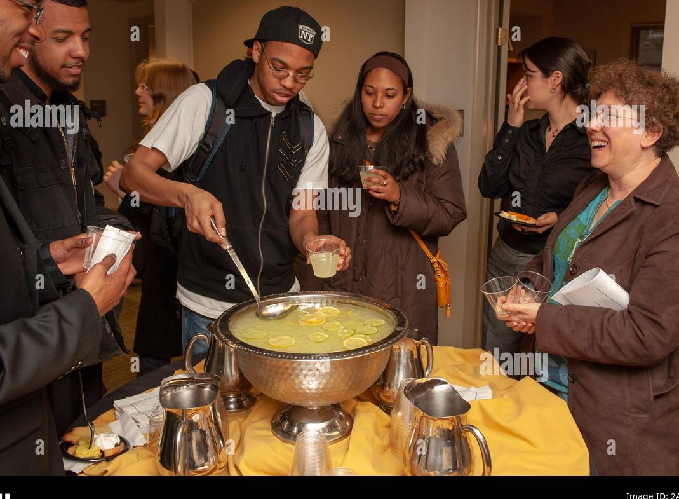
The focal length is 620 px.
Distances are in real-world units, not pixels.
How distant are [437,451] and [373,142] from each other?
6.55 feet

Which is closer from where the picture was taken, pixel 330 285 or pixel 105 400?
pixel 105 400

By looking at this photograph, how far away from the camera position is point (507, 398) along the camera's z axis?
1624 mm

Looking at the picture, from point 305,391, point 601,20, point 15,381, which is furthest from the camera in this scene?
point 601,20

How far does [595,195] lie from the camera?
217cm

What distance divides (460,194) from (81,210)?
1739mm

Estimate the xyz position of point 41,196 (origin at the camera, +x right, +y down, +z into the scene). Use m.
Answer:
(-0.92, -0.16, 1.90)

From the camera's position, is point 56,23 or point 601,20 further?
point 601,20

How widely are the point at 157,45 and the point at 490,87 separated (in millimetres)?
3036

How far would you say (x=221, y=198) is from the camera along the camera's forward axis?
2464 mm

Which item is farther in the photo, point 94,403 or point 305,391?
point 94,403

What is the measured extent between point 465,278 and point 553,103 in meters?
1.55

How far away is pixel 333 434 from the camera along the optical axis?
151 centimetres

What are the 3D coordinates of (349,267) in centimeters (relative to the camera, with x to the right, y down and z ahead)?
(4, 8, 298)

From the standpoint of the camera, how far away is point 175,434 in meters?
1.30

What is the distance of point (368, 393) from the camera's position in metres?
1.76

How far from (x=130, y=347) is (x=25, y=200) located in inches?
135

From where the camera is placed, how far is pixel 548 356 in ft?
6.73

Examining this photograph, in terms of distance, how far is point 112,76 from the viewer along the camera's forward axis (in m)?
7.28

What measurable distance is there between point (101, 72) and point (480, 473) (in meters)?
7.09

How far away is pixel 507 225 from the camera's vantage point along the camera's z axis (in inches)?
124

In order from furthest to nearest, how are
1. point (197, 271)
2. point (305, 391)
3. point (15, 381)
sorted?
point (197, 271), point (305, 391), point (15, 381)

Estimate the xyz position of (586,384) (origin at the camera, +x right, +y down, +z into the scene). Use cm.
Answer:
(75, 41, 192)
